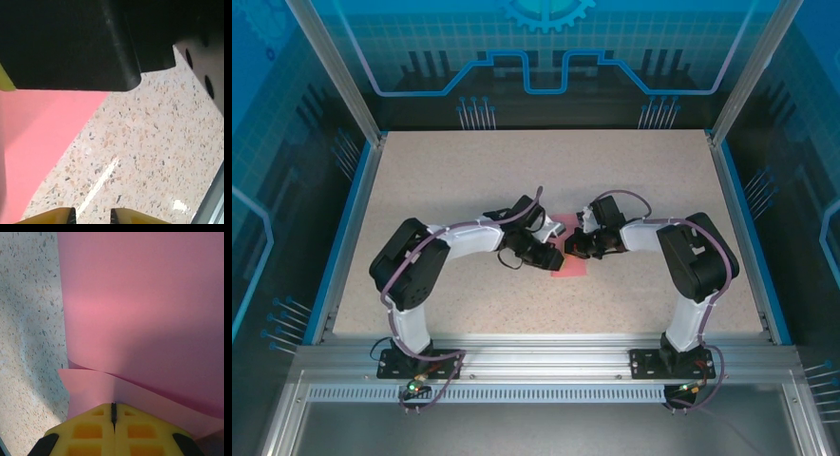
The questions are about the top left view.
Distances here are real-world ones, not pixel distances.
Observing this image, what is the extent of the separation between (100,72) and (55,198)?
86 mm

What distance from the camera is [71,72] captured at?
73mm

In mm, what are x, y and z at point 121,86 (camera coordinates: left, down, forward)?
(-2, -7, 76)

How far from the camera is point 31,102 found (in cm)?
12.1

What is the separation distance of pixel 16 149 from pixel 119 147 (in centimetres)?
6.7

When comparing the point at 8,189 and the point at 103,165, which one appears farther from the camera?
the point at 103,165

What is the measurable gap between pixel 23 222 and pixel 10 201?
0.158 feet

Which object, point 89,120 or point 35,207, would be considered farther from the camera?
point 89,120

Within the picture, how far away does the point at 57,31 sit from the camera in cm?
6.5

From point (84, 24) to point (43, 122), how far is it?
7.1 centimetres

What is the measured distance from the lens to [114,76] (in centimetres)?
7.4

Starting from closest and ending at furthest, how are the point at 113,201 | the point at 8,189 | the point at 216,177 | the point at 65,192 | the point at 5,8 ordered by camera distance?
1. the point at 5,8
2. the point at 8,189
3. the point at 65,192
4. the point at 113,201
5. the point at 216,177

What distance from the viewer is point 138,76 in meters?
0.08

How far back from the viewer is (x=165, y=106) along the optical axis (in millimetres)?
198

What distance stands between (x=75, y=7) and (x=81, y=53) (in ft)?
0.04

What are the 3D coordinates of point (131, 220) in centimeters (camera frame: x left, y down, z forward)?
(-0.5, 3.1, 7.8)

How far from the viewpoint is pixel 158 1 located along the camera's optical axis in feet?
0.23

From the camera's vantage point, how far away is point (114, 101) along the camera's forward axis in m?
0.16

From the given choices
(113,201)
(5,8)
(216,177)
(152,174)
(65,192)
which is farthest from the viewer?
(216,177)

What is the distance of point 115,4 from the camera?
0.06m

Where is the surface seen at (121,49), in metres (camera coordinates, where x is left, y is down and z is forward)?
(-0.002, -0.016, 0.069)

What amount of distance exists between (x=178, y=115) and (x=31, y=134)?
0.406 ft
